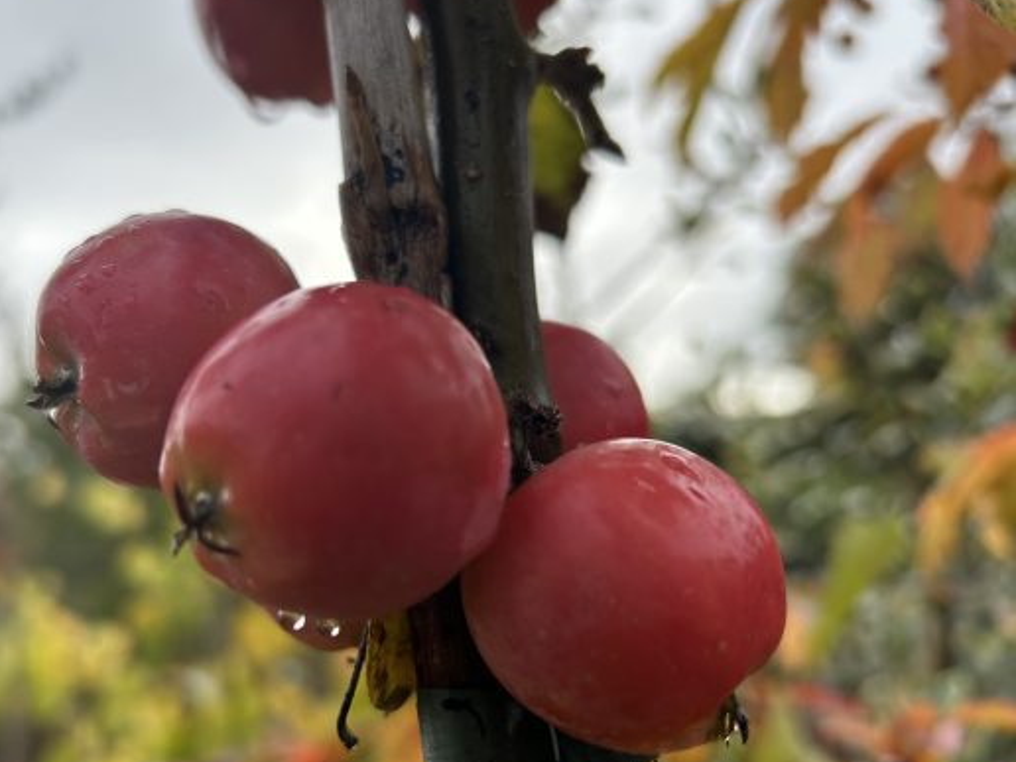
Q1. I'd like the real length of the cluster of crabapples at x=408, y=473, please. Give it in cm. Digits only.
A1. 10

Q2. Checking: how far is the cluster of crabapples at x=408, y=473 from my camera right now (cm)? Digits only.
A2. 21

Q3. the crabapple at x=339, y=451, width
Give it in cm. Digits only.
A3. 4

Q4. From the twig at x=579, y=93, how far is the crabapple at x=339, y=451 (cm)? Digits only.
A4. 8

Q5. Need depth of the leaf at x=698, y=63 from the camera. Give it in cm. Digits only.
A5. 46

